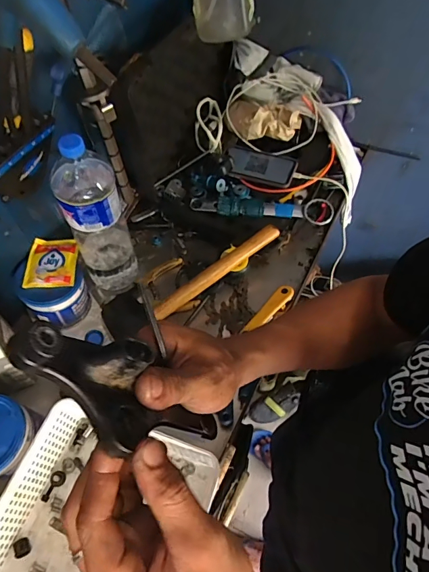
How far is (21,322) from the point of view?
69.0cm

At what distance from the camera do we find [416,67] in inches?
29.98

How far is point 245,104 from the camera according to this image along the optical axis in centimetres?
80.4

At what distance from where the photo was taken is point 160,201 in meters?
0.785

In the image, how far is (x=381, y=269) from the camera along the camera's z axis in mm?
1212

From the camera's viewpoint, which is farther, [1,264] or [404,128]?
[404,128]

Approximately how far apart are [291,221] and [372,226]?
17.00 inches

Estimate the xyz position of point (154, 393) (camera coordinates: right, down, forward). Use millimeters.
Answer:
(-36, 64, 235)

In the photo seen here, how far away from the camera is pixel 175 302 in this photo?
0.657m

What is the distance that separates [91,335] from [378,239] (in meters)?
0.805

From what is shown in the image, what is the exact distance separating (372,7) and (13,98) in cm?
67.4

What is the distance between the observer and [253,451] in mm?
1348

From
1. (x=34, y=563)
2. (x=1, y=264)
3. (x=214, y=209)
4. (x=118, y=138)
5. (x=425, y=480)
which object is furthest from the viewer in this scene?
(x=214, y=209)

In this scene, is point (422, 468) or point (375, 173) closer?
point (422, 468)

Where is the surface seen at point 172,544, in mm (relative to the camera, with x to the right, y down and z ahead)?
(-22, 136, 206)

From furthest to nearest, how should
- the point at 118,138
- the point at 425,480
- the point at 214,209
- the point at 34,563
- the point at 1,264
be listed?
the point at 214,209, the point at 118,138, the point at 1,264, the point at 34,563, the point at 425,480

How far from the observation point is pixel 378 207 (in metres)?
1.004

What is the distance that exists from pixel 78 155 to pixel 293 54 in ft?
1.896

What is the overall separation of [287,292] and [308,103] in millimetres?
413

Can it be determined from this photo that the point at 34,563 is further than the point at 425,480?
Yes

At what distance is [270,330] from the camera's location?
1.219 ft

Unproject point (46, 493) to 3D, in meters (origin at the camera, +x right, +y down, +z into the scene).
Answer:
(-0.235, 0.290, 0.549)

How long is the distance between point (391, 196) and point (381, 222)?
0.090 meters
